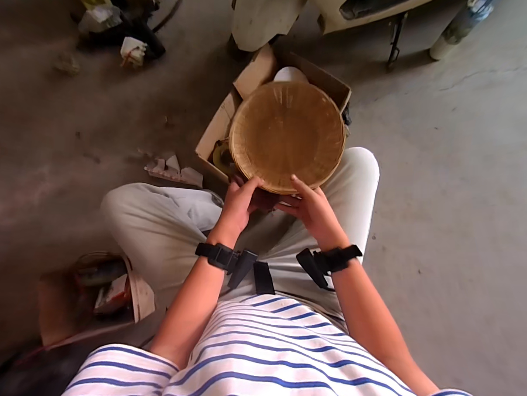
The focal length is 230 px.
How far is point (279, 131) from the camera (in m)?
0.417
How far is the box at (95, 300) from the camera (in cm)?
81.5
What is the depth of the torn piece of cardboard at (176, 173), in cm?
98.6
